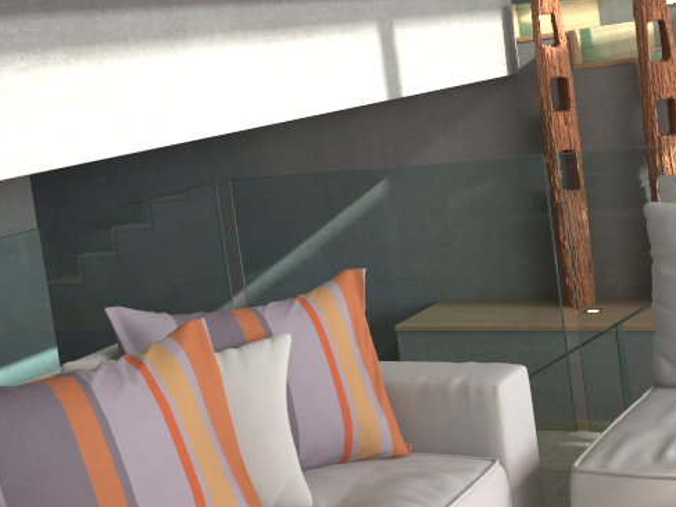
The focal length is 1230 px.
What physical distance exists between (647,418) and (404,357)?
1.62m

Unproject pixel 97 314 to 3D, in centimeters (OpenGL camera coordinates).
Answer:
(-84, -21, -429)

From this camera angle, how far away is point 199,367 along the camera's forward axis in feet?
8.92

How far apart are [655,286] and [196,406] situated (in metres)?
1.42

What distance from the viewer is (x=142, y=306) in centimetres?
449

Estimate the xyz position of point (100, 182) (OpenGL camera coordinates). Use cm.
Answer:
(-155, 46, -794)

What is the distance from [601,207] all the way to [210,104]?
4.46ft

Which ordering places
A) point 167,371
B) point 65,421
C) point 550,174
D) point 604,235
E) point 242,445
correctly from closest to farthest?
1. point 65,421
2. point 167,371
3. point 242,445
4. point 604,235
5. point 550,174

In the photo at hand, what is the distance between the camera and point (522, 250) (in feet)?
14.2

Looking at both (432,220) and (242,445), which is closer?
(242,445)

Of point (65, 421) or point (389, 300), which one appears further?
point (389, 300)

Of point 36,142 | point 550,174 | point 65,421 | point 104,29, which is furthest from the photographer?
point 550,174

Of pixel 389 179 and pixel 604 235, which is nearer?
pixel 604 235

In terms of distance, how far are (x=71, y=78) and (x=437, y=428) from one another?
1.43 meters

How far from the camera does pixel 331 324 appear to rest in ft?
10.1

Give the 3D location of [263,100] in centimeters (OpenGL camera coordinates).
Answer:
(-27, 54, -431)

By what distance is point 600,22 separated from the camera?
243 inches

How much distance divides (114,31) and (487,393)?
157 centimetres

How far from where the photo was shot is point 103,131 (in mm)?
3586

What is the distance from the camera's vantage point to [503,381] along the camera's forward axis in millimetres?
3030

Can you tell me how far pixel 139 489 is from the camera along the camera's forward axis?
8.07 feet

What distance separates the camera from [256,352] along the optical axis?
290 cm

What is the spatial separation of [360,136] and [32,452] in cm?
468
